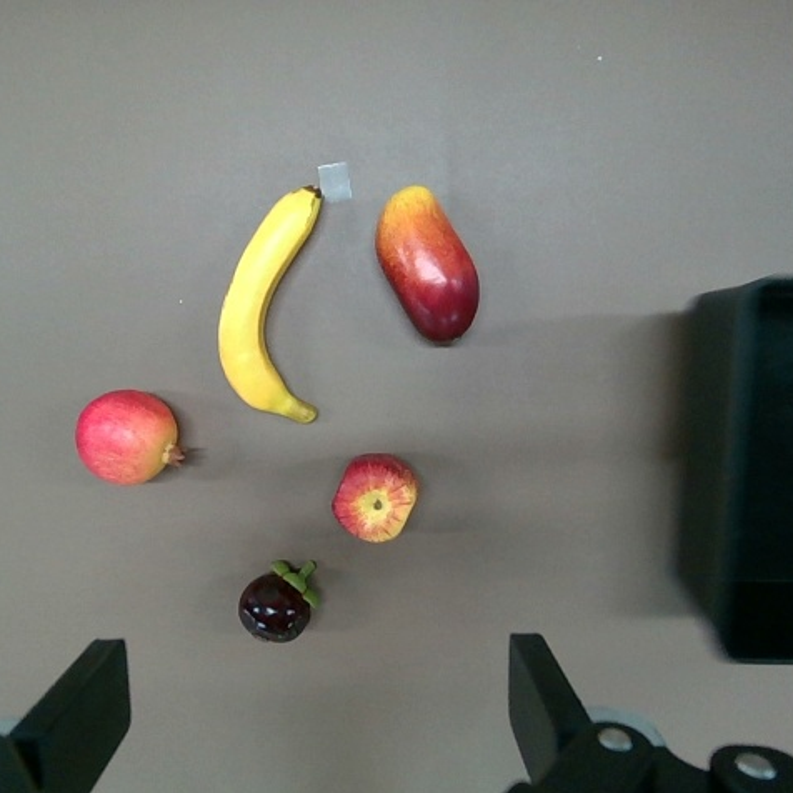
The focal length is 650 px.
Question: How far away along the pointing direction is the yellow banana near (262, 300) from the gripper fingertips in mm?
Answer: Roughly 359mm ahead of the tips.

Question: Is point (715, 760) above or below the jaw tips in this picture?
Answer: Point (715, 760) appears below the jaw tips in the picture.

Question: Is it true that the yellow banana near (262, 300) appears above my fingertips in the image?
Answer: Yes.

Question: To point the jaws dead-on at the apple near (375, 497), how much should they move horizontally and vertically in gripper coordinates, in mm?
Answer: Move the gripper 19mm right and 38mm down.

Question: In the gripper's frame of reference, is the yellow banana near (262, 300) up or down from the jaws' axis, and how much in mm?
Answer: Looks like 115mm up.

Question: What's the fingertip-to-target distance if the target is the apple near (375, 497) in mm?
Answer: Something like 341mm.

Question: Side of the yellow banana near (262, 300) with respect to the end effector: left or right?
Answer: Pretty sure it's left.

